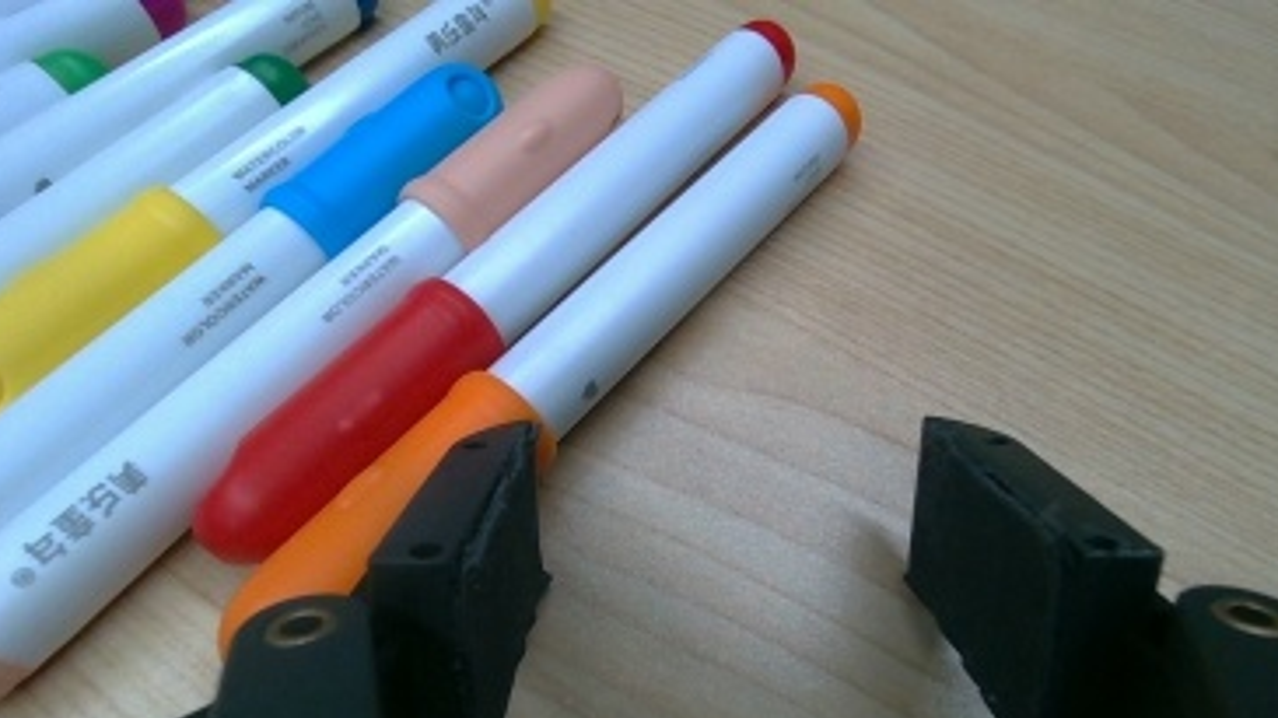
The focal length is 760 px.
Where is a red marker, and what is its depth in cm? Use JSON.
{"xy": [453, 351], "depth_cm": 11.1}
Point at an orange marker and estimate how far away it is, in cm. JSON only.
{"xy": [624, 351], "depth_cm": 11.7}
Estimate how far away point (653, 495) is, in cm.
11.4
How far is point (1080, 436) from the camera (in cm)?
12.1
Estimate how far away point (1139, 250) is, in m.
0.142
